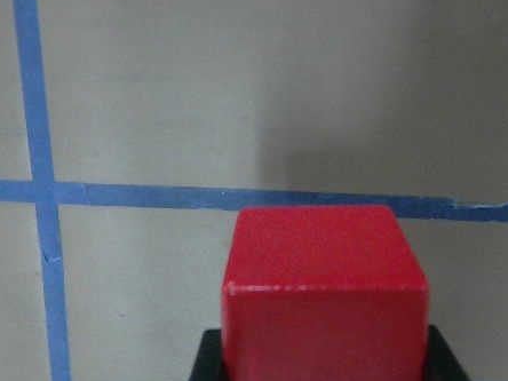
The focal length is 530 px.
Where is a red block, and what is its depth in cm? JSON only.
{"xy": [325, 290], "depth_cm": 12.6}
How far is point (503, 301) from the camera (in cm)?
23.3
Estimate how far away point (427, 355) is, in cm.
13.8
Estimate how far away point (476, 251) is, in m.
0.23
